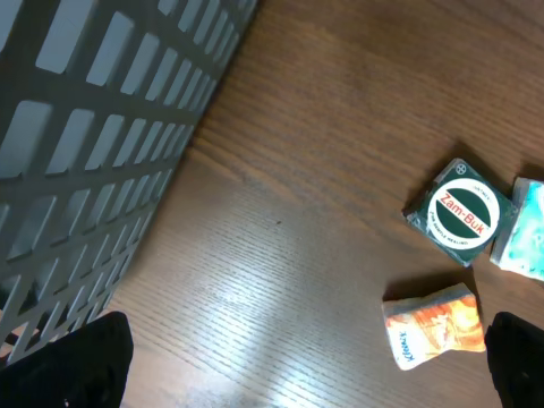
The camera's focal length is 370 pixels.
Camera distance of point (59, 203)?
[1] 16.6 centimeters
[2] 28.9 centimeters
[1] 16.6 centimeters
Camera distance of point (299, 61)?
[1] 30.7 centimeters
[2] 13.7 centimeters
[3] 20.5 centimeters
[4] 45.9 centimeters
[1] 30.7 centimeters
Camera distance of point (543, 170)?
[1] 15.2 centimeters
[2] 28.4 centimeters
[2] 28.4 centimeters
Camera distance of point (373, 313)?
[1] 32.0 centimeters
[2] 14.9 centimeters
[1] 32.0 centimeters
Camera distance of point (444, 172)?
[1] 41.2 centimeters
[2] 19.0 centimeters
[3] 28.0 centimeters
[3] 28.0 centimeters
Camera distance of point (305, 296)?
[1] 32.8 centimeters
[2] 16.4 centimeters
[1] 32.8 centimeters
